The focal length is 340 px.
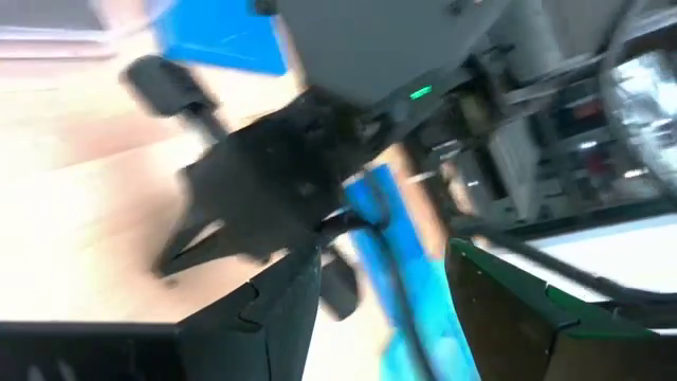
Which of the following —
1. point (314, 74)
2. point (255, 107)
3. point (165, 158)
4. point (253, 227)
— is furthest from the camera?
point (255, 107)

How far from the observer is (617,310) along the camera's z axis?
0.511 meters

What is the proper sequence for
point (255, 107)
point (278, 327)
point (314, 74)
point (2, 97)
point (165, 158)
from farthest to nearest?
point (255, 107) > point (165, 158) > point (2, 97) > point (314, 74) > point (278, 327)

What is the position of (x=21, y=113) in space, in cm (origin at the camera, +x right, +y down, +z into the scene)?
(-18.3, -4.6, 19.4)

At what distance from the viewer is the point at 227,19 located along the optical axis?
13.08 inches

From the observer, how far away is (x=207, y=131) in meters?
0.195

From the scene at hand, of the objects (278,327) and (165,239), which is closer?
(278,327)

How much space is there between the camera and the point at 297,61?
0.123 metres

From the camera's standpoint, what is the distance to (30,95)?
0.199 metres

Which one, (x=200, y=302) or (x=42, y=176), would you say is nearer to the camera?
(x=42, y=176)

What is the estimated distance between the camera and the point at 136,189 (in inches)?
9.06

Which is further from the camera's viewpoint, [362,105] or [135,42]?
[135,42]

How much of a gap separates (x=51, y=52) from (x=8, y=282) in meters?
0.142

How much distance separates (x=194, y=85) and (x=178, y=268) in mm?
116

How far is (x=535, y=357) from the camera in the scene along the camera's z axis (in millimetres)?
61

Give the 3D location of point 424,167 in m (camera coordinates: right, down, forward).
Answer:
(0.141, -0.046, 0.581)

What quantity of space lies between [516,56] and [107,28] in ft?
0.914

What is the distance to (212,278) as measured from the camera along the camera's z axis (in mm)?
254

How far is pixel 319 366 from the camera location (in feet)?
1.012

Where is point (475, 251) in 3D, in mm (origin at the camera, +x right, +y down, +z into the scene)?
(36, 15, 92)

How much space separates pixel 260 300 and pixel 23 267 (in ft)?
0.612

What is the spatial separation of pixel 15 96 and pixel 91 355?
23.6 centimetres

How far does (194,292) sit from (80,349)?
0.737 ft
